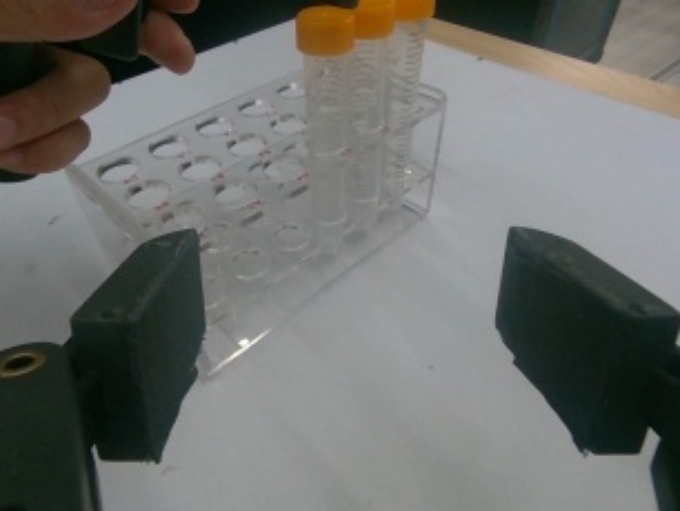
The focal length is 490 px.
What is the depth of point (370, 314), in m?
0.229
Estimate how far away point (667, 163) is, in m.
0.303
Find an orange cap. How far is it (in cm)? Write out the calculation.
Pixel: (323, 23)
Opposite edges: (296, 31), (354, 31)
Size in pixels = 354 - 296 = 58 px
Actual size ~ 2.0 cm
Depth = focal length * actual size / size in pixels = 490 * 2.0 / 58 = 16.9 cm
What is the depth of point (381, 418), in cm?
19.2
